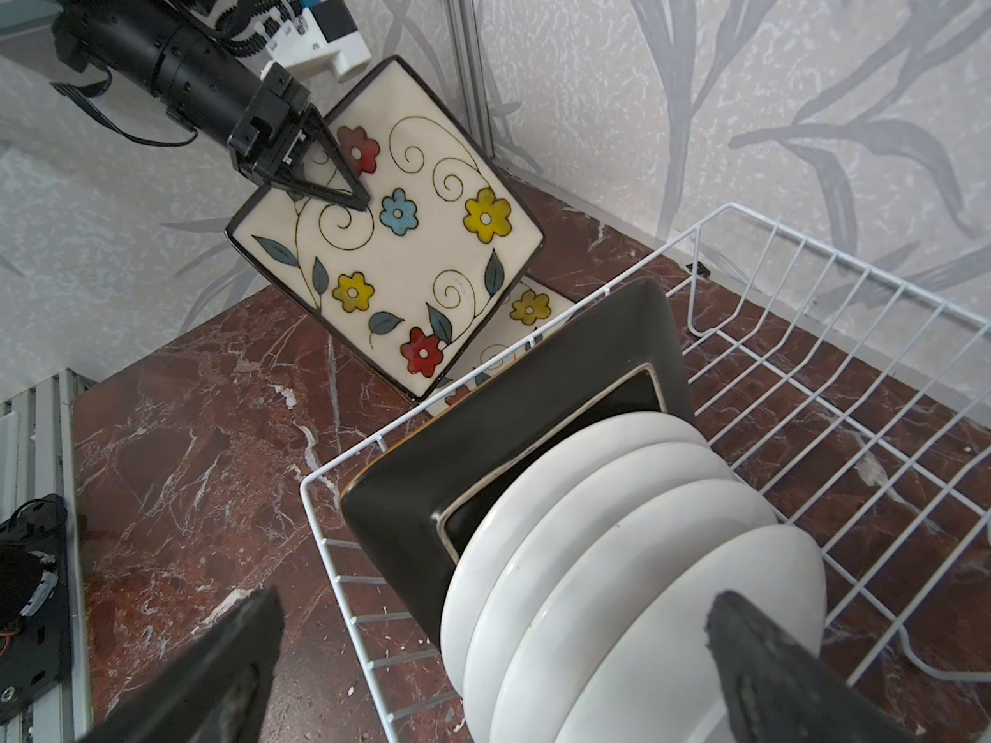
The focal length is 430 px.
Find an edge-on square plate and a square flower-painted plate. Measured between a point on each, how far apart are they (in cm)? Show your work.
Edge-on square plate: pixel (604, 369), depth ~ 22.3 cm
Square flower-painted plate: pixel (404, 273), depth ~ 40.4 cm
Gap in the image plane ~ 16.1 cm
Depth gap = 40.4 - 22.3 = 18.1 cm
Total distance = sqrt(gap in the image plane**2 + depth gap**2) = sqrt(16.1**2 + 18.1**2) = 24.2 cm
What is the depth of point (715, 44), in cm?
42.4
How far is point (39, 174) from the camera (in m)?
0.492
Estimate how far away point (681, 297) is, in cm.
50.7
